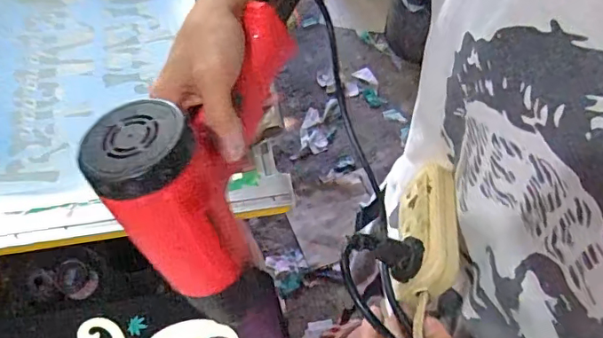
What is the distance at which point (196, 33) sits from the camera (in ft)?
1.164

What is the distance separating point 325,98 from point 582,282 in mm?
1484

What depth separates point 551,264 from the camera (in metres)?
0.312

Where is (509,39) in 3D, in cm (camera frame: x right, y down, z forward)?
(11.3, -7.0, 27.7)

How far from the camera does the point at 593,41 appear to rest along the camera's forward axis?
0.233 metres

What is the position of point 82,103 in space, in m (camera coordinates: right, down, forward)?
(-0.289, -0.087, 0.661)

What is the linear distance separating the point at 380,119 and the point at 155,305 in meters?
1.292

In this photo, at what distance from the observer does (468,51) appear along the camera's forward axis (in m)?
0.321

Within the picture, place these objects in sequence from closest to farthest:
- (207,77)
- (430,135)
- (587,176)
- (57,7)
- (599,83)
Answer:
(599,83), (587,176), (207,77), (430,135), (57,7)

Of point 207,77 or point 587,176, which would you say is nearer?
point 587,176

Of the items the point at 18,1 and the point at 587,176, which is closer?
the point at 587,176

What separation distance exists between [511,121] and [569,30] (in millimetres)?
69

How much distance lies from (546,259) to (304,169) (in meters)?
1.319

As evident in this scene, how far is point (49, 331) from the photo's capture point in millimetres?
546

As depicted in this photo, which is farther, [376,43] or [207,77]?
[376,43]

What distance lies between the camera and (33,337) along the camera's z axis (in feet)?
1.785

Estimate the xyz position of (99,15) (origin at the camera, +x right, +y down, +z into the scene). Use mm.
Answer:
(-292, -223, 723)

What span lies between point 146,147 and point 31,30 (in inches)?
21.33

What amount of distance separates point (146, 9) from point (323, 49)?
1064mm

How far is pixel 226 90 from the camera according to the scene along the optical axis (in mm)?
348

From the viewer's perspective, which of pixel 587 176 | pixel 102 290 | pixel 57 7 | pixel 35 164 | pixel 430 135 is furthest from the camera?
pixel 57 7

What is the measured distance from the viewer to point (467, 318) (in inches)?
16.82

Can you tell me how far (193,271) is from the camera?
1.195 feet
